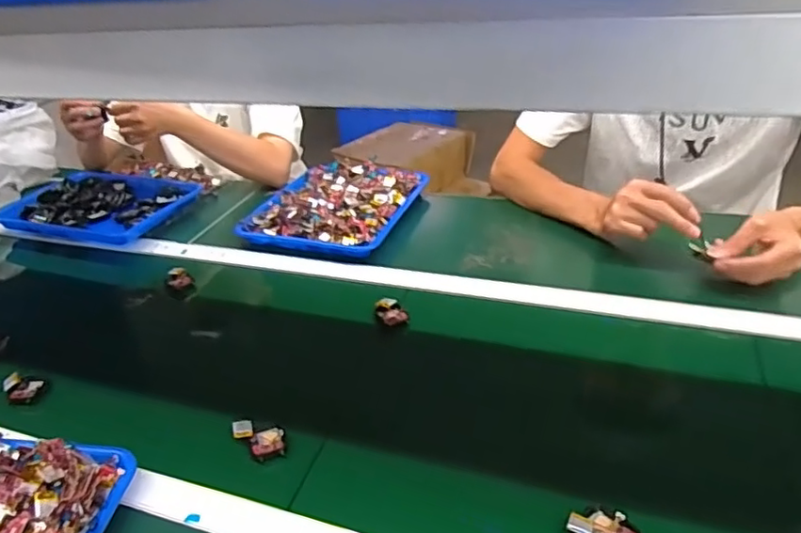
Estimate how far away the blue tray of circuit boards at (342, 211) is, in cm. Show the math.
Edges: (235, 232), (426, 177)
True span ≈ 34.2 cm
Span in the image = √((426 − 235)² + (232 − 177)²) = 199 px
Focal length ≈ 600 px
Depth = focal length × true span ÷ span in the image = 600 × 34.2 ÷ 199 = 103.1 cm
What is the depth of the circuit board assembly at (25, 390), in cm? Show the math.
Edges: (2, 387), (47, 387)
True span ≈ 5.4 cm
Span in the image = 47 − 2 = 45 px
Depth = focal length × true span ÷ span in the image = 600 × 5.4 ÷ 45 = 72.0 cm
